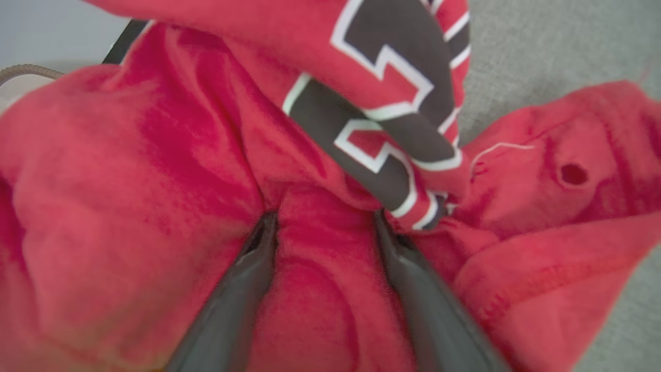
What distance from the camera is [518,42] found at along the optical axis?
0.109 m

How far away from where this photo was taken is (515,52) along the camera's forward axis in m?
0.108

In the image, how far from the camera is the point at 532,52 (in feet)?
0.356

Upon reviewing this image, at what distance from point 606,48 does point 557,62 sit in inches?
1.10

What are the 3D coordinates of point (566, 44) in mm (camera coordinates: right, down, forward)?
(109, -70, 110)

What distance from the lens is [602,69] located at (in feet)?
0.354

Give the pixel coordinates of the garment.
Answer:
[128,181]

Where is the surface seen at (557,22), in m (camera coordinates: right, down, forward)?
(0.106, -0.081, 0.110)

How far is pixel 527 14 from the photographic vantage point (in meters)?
0.111

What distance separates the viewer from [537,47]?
10.9cm

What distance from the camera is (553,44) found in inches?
4.31

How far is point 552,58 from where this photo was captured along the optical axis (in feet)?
0.357
